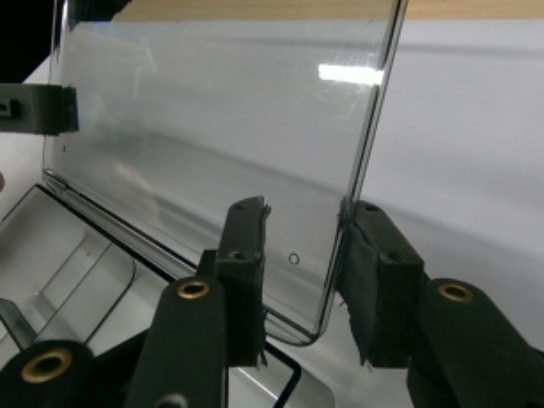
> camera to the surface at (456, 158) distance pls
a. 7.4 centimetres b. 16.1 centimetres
b
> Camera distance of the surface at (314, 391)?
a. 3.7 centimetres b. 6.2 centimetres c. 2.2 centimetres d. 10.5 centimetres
d
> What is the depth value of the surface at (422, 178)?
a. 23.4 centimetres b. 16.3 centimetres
b
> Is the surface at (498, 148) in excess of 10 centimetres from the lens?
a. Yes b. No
a
